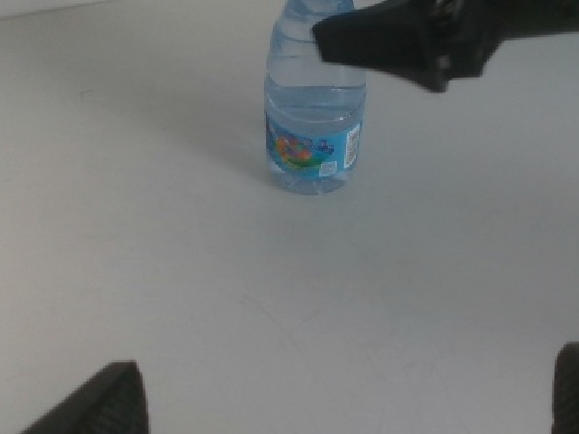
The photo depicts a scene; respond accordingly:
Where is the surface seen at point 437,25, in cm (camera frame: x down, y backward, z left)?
(-9.1, -31.5, -7.0)

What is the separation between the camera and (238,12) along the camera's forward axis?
0.623 m

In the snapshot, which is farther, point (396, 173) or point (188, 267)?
point (396, 173)

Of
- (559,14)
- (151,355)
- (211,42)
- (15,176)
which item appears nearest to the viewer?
(559,14)

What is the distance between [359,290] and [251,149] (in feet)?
0.486

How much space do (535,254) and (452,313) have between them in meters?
0.079

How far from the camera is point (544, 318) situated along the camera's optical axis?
0.406 m

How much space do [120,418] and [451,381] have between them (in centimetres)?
30.6

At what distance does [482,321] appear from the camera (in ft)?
1.329

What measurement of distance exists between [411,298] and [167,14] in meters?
0.362

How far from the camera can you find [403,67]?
338 millimetres

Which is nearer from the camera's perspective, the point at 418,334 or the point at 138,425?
the point at 138,425

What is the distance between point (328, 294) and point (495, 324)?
10.5cm

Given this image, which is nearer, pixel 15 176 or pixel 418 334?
pixel 418 334

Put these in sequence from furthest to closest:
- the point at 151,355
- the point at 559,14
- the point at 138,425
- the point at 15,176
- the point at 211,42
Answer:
the point at 211,42, the point at 15,176, the point at 151,355, the point at 559,14, the point at 138,425

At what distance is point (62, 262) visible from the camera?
0.440 m

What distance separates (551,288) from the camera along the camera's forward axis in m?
0.420

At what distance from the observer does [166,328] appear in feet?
1.331

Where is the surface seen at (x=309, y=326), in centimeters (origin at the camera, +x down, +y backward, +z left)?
(6.7, -40.5, -1.2)

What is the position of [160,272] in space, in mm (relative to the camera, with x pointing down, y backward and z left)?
(35, -433, 82)

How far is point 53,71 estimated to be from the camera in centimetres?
56.5

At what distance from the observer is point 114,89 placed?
55.1cm
